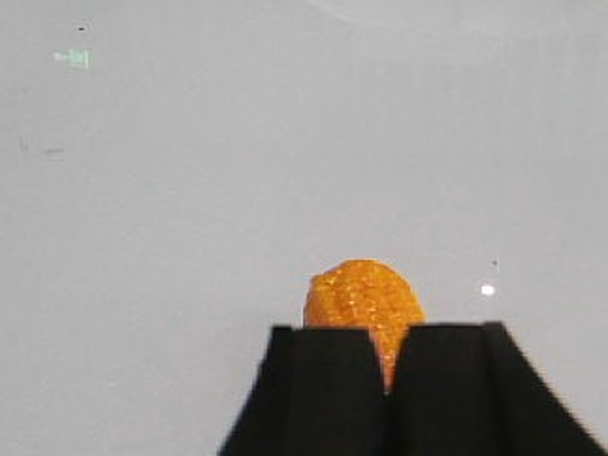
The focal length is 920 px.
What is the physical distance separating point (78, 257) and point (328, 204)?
13.1 cm

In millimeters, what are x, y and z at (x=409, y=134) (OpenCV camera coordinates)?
(66, -58, 577)

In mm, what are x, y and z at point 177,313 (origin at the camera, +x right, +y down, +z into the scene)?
(-56, 38, 428)

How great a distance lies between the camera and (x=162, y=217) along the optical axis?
1.639ft

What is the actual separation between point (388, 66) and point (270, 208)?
0.21 metres

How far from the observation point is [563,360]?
1.276 ft

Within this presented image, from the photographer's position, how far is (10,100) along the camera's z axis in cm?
63.7

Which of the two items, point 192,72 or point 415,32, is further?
point 415,32

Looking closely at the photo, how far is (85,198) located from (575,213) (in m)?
0.27

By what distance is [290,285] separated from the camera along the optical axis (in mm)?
443

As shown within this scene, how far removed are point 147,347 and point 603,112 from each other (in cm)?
34.7

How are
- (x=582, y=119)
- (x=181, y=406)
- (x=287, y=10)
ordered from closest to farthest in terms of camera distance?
(x=181, y=406), (x=582, y=119), (x=287, y=10)

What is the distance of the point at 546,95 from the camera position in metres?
0.62

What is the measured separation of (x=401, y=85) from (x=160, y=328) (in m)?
0.30

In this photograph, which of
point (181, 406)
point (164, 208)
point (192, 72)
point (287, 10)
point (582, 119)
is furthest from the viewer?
point (287, 10)

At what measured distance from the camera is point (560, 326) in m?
0.41

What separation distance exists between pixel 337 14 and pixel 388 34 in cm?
6.7

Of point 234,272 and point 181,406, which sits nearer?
point 181,406

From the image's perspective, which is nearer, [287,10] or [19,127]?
[19,127]

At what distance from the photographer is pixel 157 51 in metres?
0.71

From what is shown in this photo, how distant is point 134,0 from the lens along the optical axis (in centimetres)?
82.0

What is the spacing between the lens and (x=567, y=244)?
1.521 feet

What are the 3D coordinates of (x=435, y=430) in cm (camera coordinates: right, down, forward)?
(1.3, 2.0, 9.4)
